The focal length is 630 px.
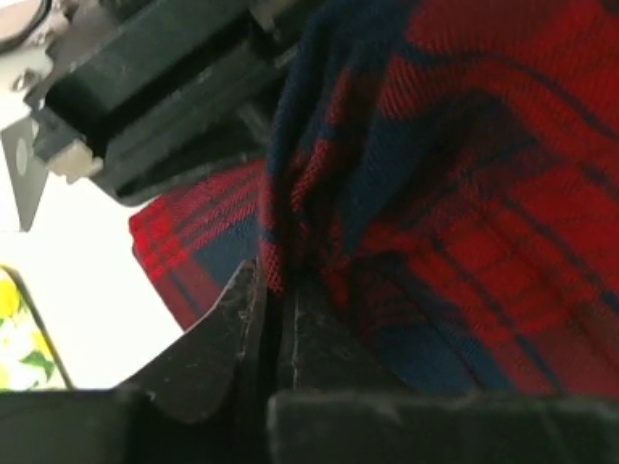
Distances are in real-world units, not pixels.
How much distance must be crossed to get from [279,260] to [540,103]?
6.2cm

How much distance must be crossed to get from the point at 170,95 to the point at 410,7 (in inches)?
1.90

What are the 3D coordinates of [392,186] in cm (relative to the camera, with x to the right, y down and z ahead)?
(1.8, -1.0, 13.5)

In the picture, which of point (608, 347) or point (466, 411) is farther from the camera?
point (608, 347)

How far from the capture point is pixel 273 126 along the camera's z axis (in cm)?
12.7

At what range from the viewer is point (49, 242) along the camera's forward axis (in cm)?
35.3

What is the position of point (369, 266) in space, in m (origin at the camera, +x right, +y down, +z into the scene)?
(0.014, 0.008, 0.152)

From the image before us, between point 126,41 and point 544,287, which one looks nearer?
point 126,41

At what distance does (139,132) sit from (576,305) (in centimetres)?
10.3

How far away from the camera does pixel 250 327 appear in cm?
10.1

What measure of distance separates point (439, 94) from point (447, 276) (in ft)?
0.157

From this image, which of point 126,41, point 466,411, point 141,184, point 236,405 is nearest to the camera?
point 466,411

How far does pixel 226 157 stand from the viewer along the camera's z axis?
13.6 cm

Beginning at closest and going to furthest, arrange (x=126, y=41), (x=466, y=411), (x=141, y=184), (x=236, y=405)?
(x=466, y=411), (x=236, y=405), (x=126, y=41), (x=141, y=184)

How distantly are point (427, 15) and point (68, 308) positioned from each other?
318 mm

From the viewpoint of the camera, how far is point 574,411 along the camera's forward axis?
0.034m

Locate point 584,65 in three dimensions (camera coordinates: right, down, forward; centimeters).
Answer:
(5.3, -3.2, 12.0)

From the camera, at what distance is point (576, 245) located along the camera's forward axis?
14.0cm

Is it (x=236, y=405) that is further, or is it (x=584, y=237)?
(x=584, y=237)

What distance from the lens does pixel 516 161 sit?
13.7 cm

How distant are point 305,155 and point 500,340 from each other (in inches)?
2.60

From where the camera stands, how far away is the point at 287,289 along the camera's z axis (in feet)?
0.398

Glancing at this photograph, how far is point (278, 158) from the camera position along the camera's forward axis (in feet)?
0.412
